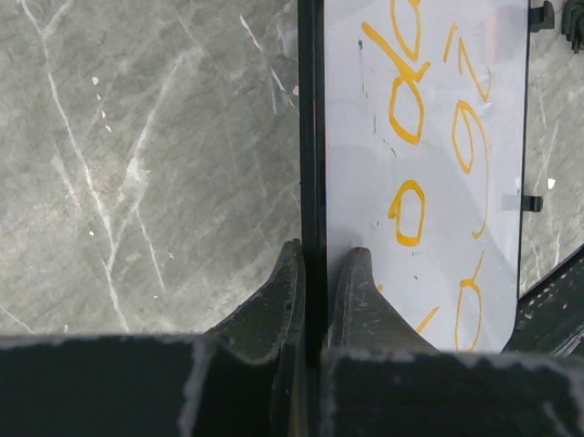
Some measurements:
### How far in front of the end effector tip, along its axis, is the whiteboard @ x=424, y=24?
0.086 m

### Left/right offset of the whiteboard with respect to the end effector?
0.033 m right

